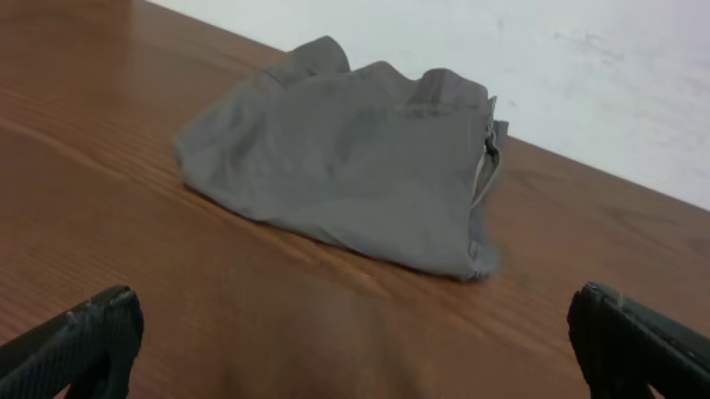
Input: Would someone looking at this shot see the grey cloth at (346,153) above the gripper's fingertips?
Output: yes
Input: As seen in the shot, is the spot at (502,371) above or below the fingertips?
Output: below
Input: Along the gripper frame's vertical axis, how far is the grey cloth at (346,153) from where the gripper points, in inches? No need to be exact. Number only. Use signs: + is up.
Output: -4
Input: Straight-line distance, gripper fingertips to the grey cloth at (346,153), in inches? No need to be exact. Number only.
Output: 12
